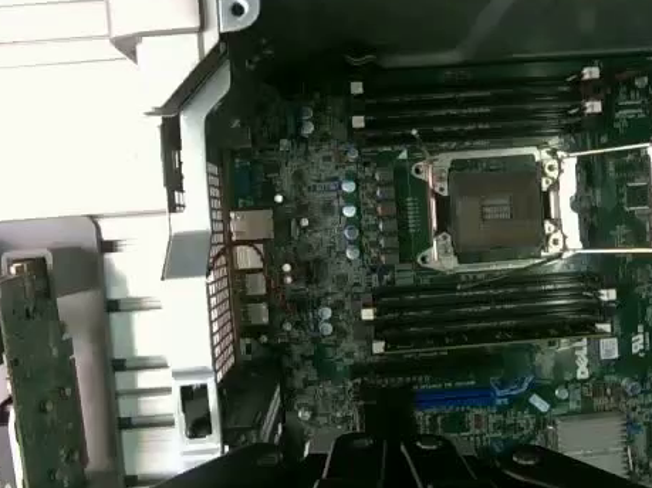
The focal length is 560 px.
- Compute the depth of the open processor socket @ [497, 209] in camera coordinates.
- ~0.346 metres
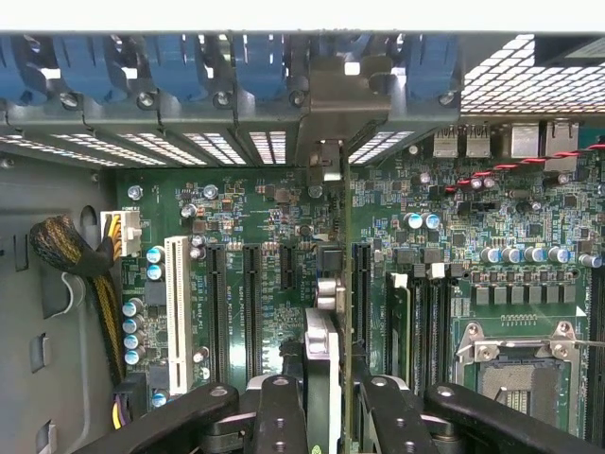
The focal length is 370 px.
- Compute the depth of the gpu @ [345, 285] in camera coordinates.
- ~0.141 metres
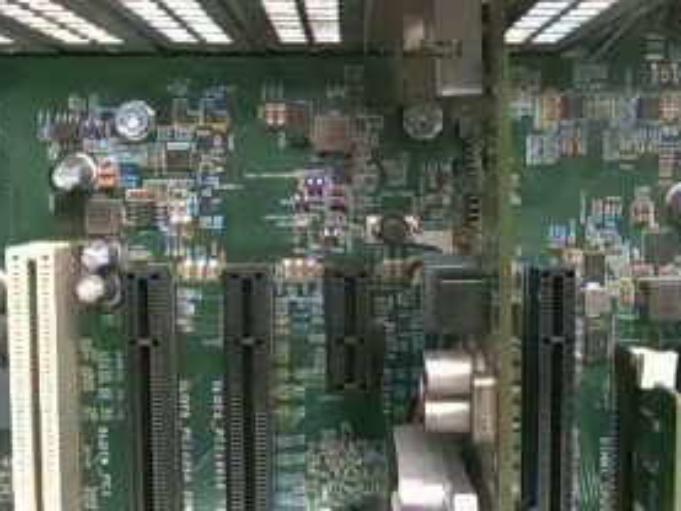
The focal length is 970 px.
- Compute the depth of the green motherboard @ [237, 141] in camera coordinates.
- ~0.199 metres
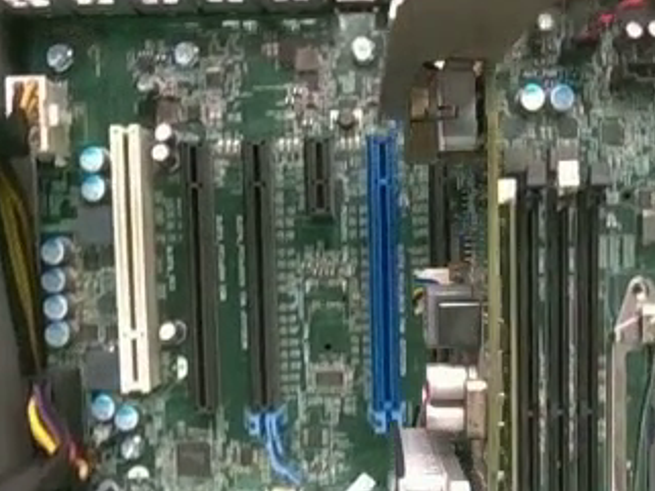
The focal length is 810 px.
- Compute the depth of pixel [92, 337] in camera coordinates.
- ~0.277 metres
